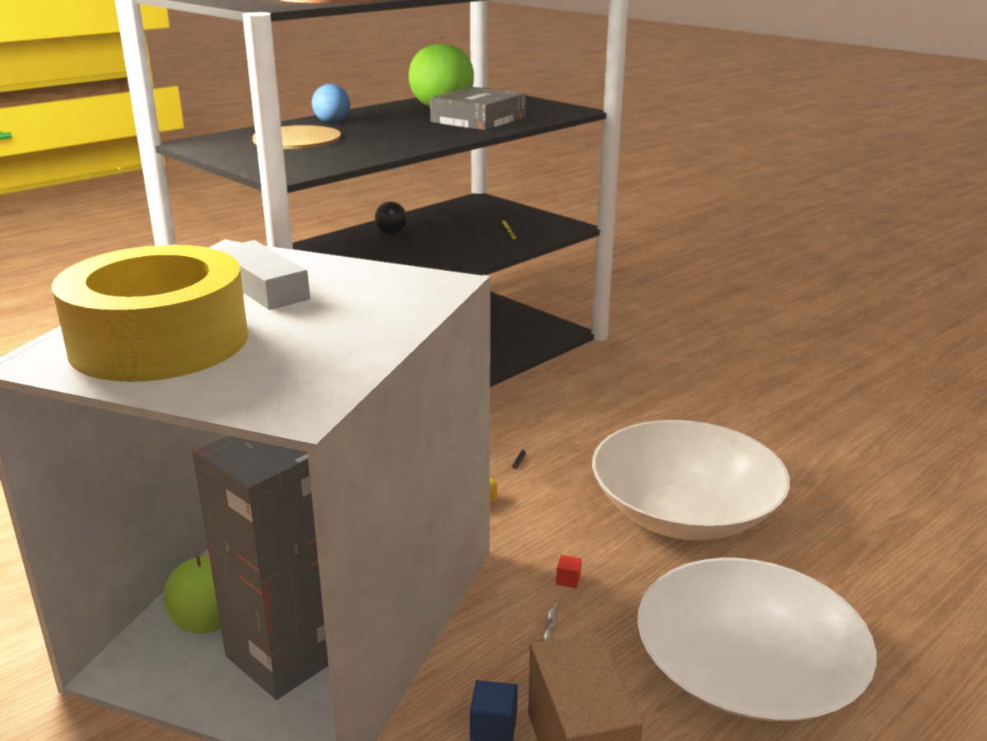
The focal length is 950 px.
(1) how far between the box seen at (478,108) and the coaster seen at (307,137)
Use inches.
Solution: 7.5 inches
(2) Let me check the distance from the point at (546,673) to the bowl seen at (690,478). Use inches.
Solution: 14.9 inches
(3) How far is the coaster seen at (307,137) from me, looking through this camera? Use inches.
Solution: 39.7 inches
(4) I'd like the distance from the camera to the bowl seen at (690,478). Use inches.
Solution: 38.0 inches
(5) Please tell me the depth of the box seen at (478,108) as seen from the camera. Use inches.
Solution: 41.4 inches
(6) distance camera the point at (546,673)
Use inches.
Solution: 25.1 inches
(7) Which is the closer of the two, the point at (661,436) or the point at (21,589)?
Solution: The point at (21,589)
(8) Which of these is closer to the viewer: the point at (41,698) or the point at (498,297)?
Solution: The point at (41,698)
